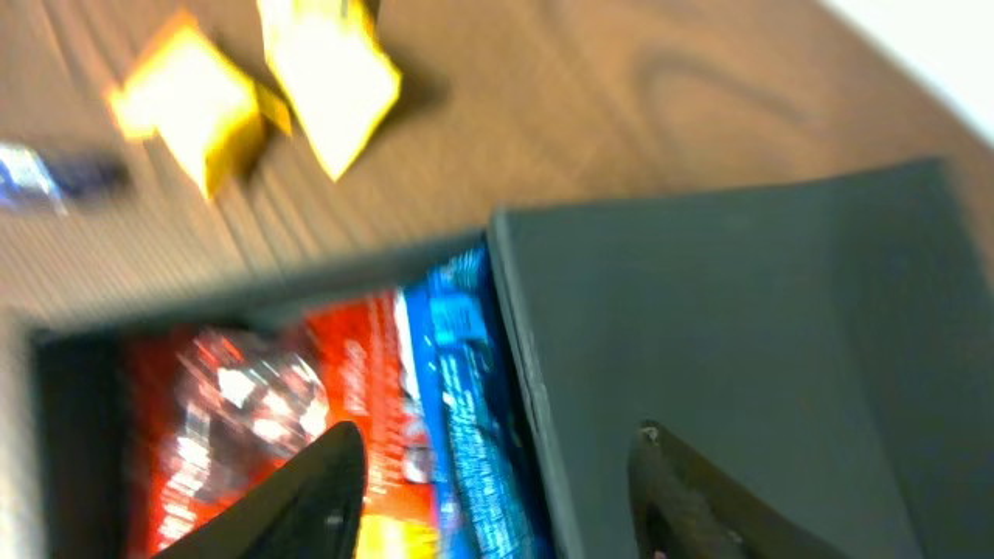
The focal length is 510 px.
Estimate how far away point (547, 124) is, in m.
0.274
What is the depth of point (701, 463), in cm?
7.3
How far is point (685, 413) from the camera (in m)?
0.203
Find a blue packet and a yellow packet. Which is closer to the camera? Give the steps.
Blue packet: at (491, 511), depth ≈ 19.0 cm
Yellow packet: at (336, 72), depth ≈ 25.5 cm
Compare the depths: 19.0 < 25.5
Closer to the camera: blue packet
